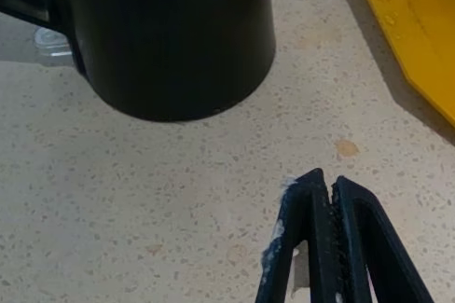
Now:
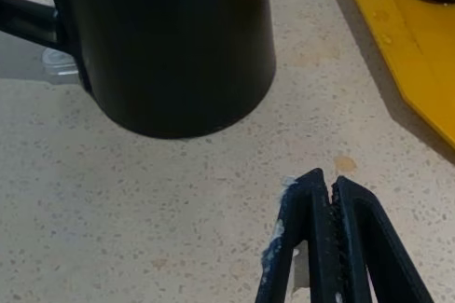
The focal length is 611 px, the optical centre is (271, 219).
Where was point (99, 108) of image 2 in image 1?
[93, 91]
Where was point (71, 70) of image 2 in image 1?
[64, 51]
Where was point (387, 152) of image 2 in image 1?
[390, 136]
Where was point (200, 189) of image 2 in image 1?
[197, 173]
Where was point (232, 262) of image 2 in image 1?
[230, 248]
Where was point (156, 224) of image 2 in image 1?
[151, 208]
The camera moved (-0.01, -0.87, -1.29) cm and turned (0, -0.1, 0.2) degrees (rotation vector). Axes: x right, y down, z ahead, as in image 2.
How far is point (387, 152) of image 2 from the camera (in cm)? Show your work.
Same point in image 1: (390, 136)
Lens distortion: small
Corrected for the turn = (390, 136) rotated by (0, 0.1, -0.2) degrees = (391, 136)
Parallax in y = 136 - 152 = -16 px
Pixels from centre = 136 - 219 = -83 px
Depth = (focal length · move down - pixels from centre · move ahead) / parallax = (611 · (-0.87) - (-83) · (-1.29)) / (-16) = (-531.57 - 107.07) / (-16) = -638.64 / (-16) = 39.9 cm
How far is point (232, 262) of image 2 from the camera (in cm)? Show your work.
Same point in image 1: (230, 248)
Lens distortion: small
Corrected for the turn = (230, 248) rotated by (0, 0.1, -0.2) degrees = (231, 248)
Parallax in y = 248 - 262 = -14 px
Pixels from centre = 248 - 219 = 29 px
Depth = (focal length · move down - pixels from centre · move ahead) / parallax = (611 · (-0.87) - 29 · (-1.29)) / (-14) = (-531.57 - (-37.41)) / (-14) = -494.16 / (-14) = 35.3 cm
